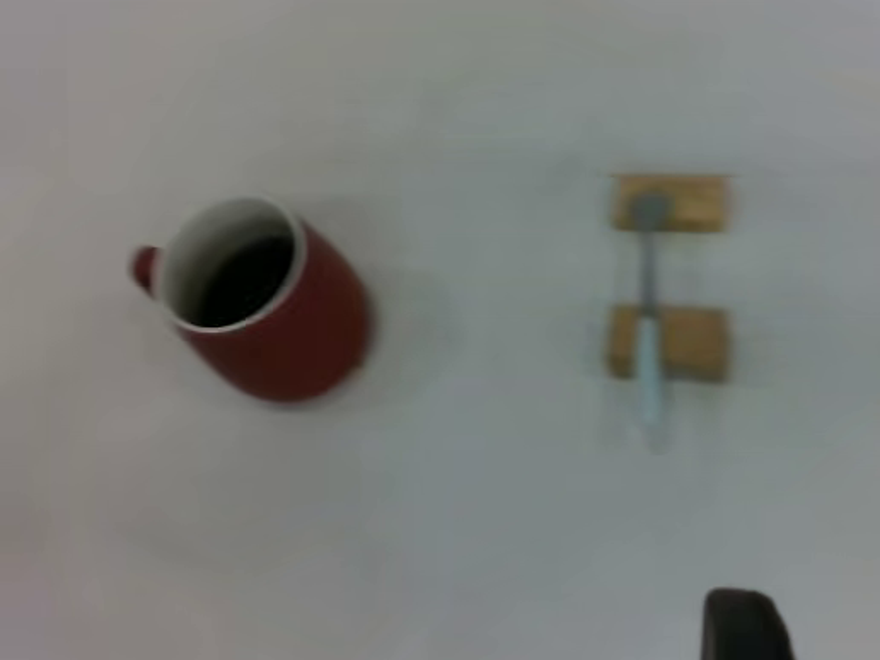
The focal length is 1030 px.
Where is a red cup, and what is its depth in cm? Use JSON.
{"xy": [273, 307], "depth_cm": 49.5}
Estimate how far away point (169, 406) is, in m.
0.59
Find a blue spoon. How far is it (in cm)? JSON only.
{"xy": [648, 326], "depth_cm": 51.9}
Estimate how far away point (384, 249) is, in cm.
60.6
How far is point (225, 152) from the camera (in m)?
0.65
